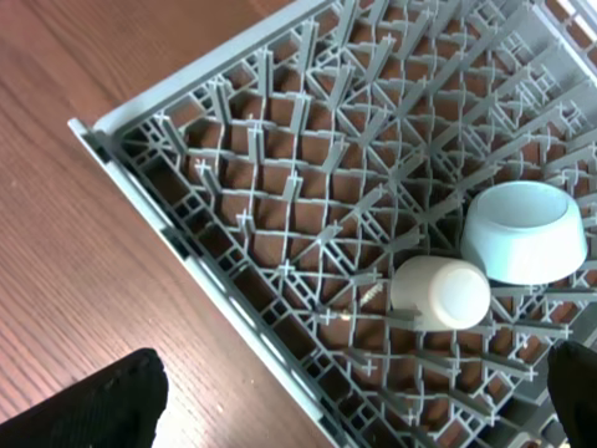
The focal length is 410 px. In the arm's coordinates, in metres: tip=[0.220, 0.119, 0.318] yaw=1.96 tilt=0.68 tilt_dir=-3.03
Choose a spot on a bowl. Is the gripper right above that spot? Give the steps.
Bowl: at (524, 237)
Spot straight below the gripper: (277, 316)
Gap right in the image ~ 0.211 m
Gap up in the image ~ 0.074 m
Image right, in the arm's axes = (cos(yaw), sin(yaw)) = (cos(1.96), sin(1.96)) = (-0.379, 0.925)
Image up, in the arm's axes = (-sin(yaw), cos(yaw)) = (-0.925, -0.379)
Move = gap right * image right + gap up * image up = 0.211 * (-0.379, 0.925) + 0.074 * (-0.925, -0.379) = (-0.148, 0.167) m
Target = tip + move = (0.220, 0.119) + (-0.148, 0.167) = (0.072, 0.286) m
Distance to move = sqrt((-0.148)**2 + 0.167**2) = 0.223 m
Lined up (within 0.02 m)? 0.223 >= 0.02, so no
